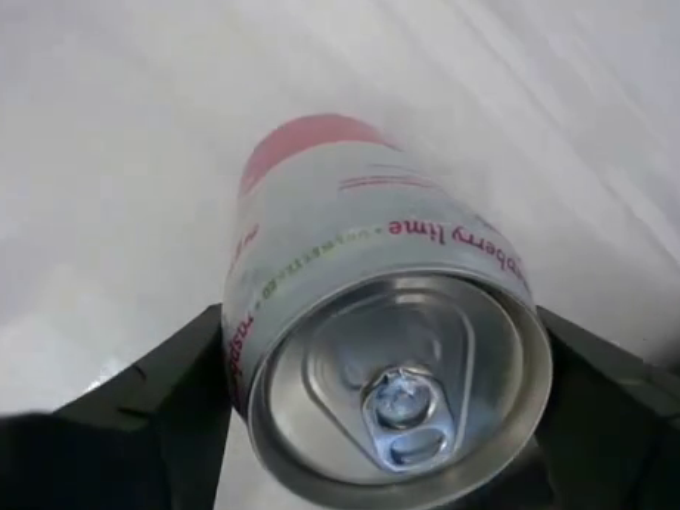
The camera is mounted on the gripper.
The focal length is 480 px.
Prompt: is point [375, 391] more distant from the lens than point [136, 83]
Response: no

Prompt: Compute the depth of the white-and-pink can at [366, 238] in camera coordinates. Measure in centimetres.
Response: ~7.9cm

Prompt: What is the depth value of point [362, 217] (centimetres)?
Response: ~8.3cm

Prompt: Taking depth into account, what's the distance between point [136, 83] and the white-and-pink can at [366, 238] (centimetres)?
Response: ~18.2cm

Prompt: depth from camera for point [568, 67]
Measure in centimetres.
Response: ~20.0cm

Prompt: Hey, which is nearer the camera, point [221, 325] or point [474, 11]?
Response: point [221, 325]

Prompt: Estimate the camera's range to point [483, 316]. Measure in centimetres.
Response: ~8.5cm

